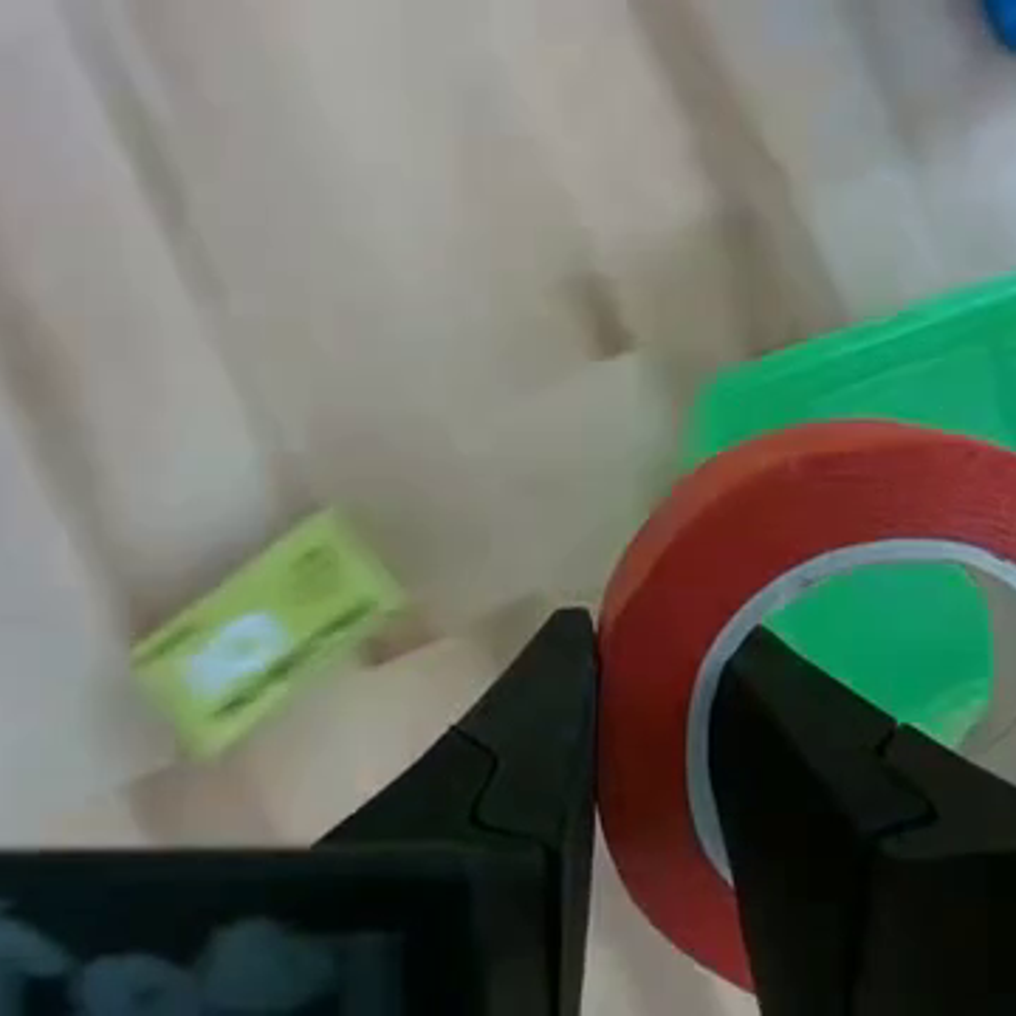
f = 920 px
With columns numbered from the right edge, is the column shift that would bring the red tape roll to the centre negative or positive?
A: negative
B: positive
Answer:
B: positive
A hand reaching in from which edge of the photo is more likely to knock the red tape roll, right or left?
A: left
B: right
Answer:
B: right
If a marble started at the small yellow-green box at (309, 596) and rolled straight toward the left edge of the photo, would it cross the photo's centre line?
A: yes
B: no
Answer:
B: no
